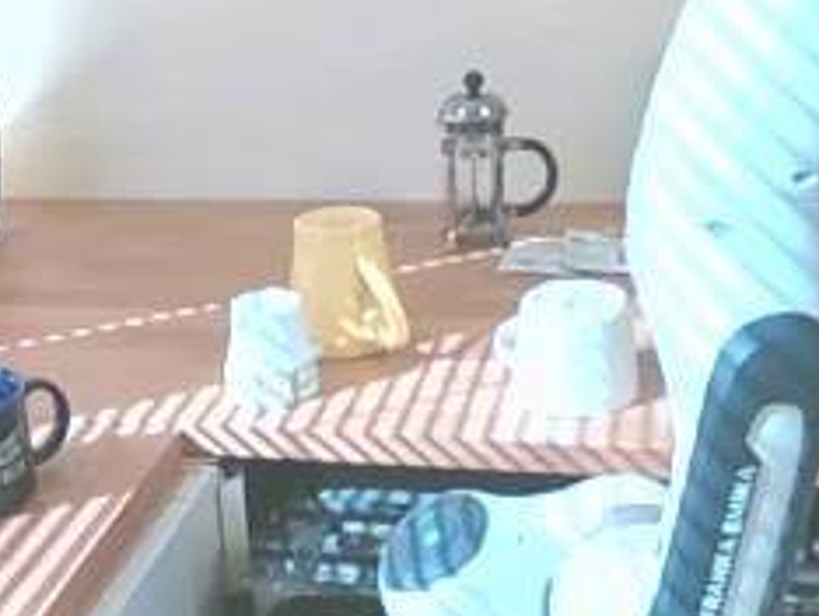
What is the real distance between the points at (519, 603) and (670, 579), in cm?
11.6
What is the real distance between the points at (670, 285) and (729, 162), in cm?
6.4
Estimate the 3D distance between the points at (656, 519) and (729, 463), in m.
0.133
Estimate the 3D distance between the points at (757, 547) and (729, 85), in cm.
21.2
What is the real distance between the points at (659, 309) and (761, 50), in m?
0.127
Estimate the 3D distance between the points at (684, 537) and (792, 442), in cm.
6.5
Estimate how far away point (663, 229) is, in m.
0.636
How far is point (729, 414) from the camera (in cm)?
61.8
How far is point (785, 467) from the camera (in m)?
0.630
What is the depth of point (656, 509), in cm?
76.2
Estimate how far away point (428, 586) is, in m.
0.740
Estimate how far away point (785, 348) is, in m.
0.610
